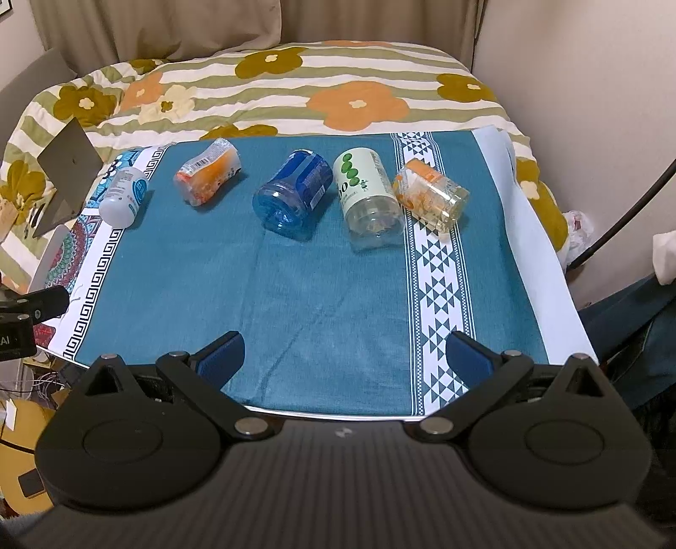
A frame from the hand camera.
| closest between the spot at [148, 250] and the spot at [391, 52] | the spot at [148, 250] |
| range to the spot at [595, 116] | 58.0 centimeters |
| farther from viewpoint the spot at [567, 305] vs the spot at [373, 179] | the spot at [373, 179] |
